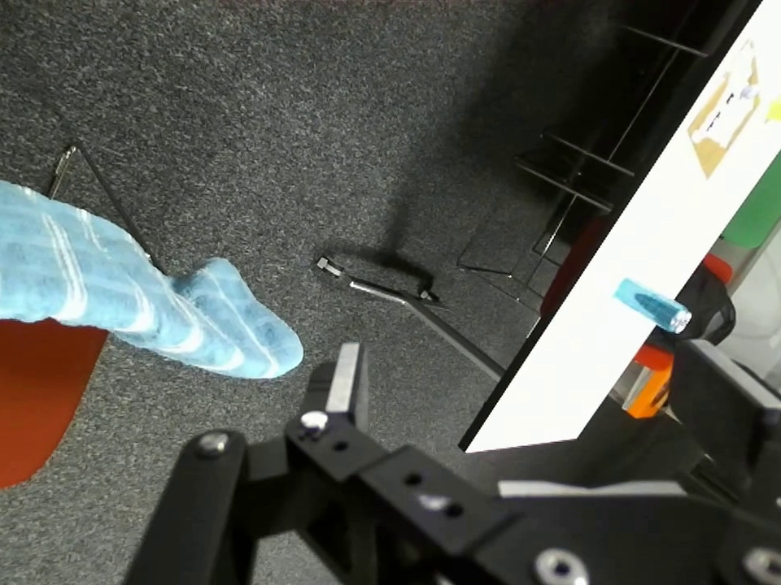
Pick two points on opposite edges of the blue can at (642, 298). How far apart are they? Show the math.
Actual size ~ 16.9 cm
Opposite edges: (619, 284), (686, 325)
Apparent size = sqrt((686 - 619)**2 + (325 - 284)**2) = 79 px
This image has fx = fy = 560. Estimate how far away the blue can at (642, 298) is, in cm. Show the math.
Distance from the camera = focal length * actual size / apparent size = 560 * 16.9 / 79 = 119.8 cm
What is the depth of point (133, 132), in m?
1.12
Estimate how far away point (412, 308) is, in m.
1.79
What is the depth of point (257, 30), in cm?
118.3
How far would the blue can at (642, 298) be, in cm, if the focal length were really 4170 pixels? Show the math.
Distance from the camera = focal length * actual size / apparent size = 4170 * 16.9 / 79 = 892.1 cm
